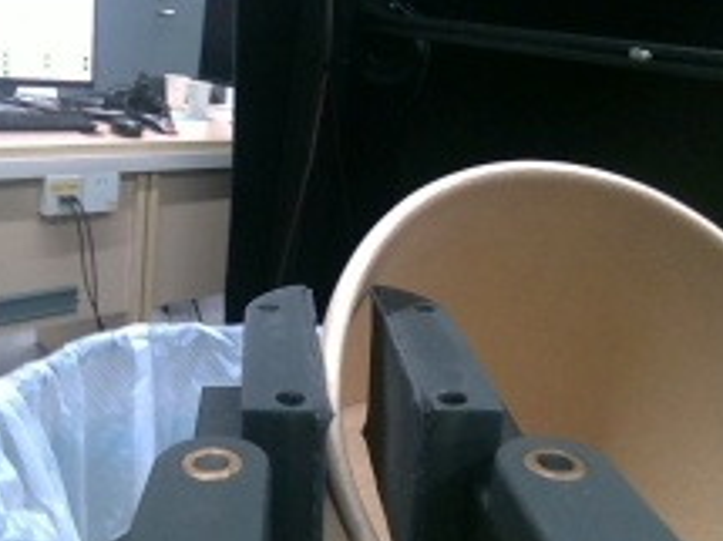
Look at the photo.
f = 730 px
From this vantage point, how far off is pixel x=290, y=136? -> 1.552m
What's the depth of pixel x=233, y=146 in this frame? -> 1.508m
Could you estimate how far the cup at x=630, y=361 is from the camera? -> 0.178m
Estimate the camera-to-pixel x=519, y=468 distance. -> 0.072m
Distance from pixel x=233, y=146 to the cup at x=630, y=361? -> 1.398m
